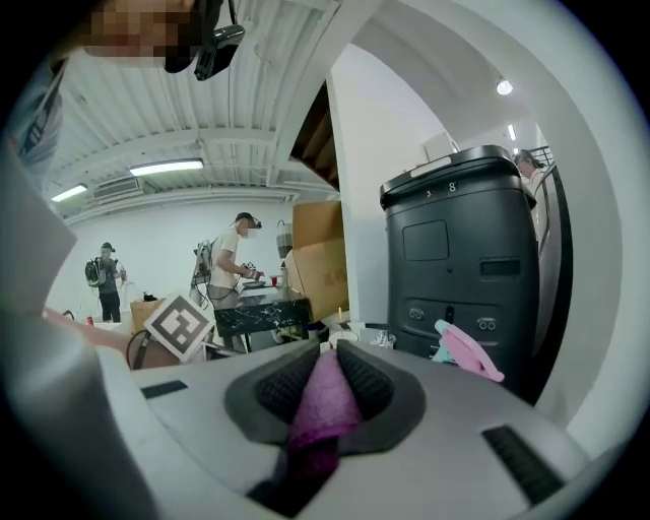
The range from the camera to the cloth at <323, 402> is 7 centimeters.
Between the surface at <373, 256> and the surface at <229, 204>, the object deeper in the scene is the surface at <229, 204>.
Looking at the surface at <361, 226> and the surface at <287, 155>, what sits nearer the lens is the surface at <361, 226>.
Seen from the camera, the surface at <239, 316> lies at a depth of 70 centimeters.
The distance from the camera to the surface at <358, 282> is 76 centimeters.
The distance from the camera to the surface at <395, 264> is 56 centimeters.
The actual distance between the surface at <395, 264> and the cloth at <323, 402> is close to 57 centimeters.
